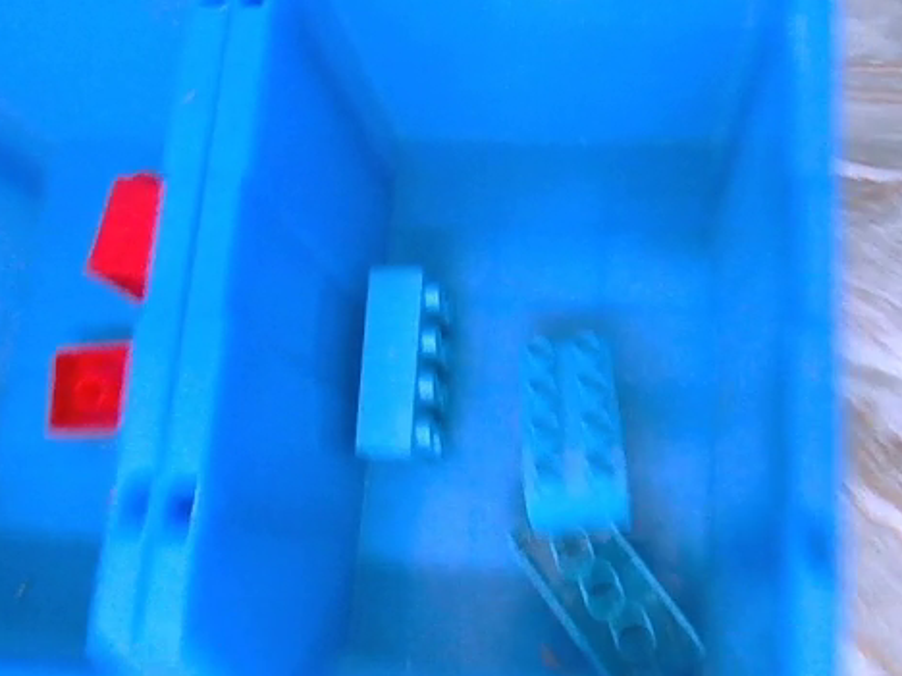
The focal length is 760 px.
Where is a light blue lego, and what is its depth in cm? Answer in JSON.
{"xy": [405, 364], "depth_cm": 25.2}
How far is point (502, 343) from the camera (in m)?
0.28
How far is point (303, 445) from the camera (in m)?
0.23
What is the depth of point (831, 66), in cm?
17.4
